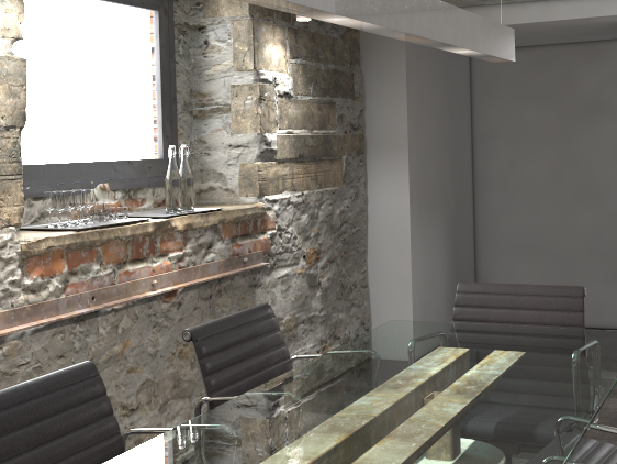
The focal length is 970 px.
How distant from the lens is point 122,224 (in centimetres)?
385

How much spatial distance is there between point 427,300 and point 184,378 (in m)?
2.37

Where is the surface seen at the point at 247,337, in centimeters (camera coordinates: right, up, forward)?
(-19, -33, 310)

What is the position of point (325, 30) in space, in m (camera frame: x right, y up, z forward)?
(0.10, 1.14, 5.47)

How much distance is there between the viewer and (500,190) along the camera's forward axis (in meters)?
7.07

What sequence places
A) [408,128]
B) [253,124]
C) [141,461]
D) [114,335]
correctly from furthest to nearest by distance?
1. [408,128]
2. [253,124]
3. [114,335]
4. [141,461]

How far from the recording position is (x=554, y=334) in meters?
3.21

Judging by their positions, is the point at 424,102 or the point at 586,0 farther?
the point at 424,102

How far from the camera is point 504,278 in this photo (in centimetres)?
712

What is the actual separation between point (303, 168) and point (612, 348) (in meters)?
2.57

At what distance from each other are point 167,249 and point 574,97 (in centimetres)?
376

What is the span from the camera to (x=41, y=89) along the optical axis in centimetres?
400

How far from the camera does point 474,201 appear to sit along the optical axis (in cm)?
716

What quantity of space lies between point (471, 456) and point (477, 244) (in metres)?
5.25

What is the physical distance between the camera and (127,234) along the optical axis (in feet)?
12.6

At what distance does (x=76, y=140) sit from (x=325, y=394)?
2.08 meters

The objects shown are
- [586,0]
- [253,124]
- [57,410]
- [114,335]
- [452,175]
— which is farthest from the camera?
[452,175]

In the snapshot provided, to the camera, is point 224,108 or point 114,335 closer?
point 114,335

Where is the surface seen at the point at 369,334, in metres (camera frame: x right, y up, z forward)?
(0.21, -0.35, 3.34)

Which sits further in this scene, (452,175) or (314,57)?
(452,175)

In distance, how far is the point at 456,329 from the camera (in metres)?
3.37

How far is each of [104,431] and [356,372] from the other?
73cm

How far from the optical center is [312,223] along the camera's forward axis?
17.6 ft
